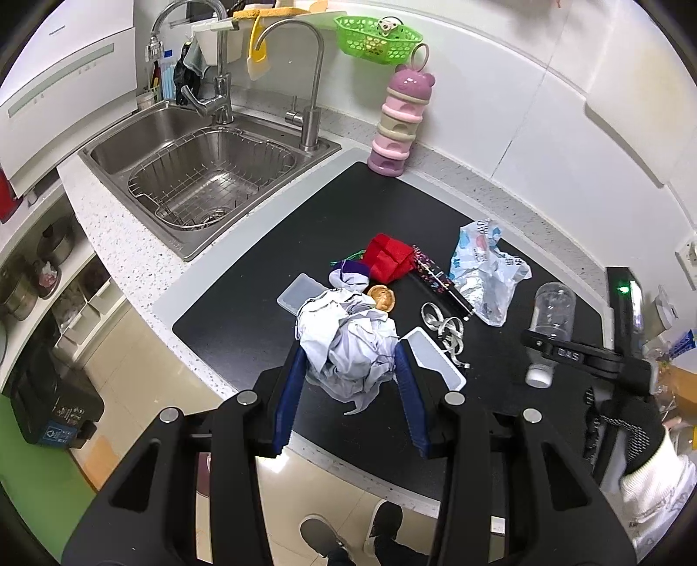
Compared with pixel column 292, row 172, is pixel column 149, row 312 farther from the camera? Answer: No
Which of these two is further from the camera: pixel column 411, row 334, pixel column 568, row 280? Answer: pixel column 568, row 280
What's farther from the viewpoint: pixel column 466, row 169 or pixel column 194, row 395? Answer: pixel column 194, row 395
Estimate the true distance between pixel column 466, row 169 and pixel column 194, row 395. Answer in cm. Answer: 119.4
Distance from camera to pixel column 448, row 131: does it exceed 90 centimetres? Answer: No
